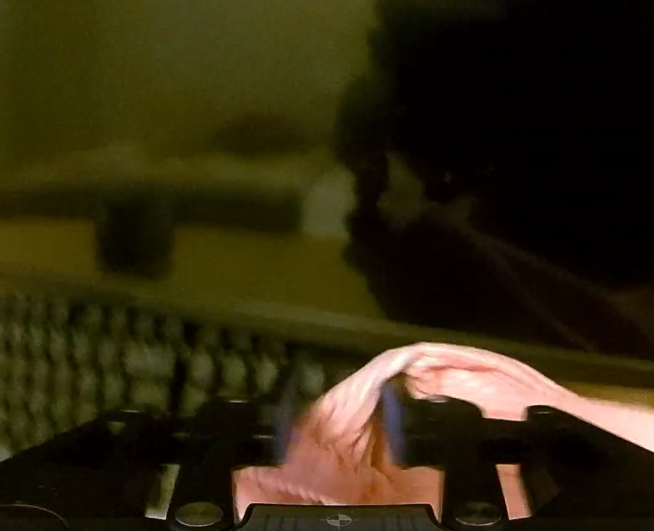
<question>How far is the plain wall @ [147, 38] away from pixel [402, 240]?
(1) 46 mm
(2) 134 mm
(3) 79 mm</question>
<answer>2</answer>
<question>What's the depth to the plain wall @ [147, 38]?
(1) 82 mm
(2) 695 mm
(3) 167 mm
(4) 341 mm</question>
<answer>3</answer>
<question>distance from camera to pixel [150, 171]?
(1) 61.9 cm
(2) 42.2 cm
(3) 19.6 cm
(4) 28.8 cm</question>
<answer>3</answer>
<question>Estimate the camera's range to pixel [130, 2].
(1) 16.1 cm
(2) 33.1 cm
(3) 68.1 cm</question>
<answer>1</answer>
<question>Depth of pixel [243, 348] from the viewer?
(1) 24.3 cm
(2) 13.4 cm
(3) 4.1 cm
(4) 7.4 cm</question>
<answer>1</answer>
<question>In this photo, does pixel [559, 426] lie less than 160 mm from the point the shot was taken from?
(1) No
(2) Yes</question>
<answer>2</answer>
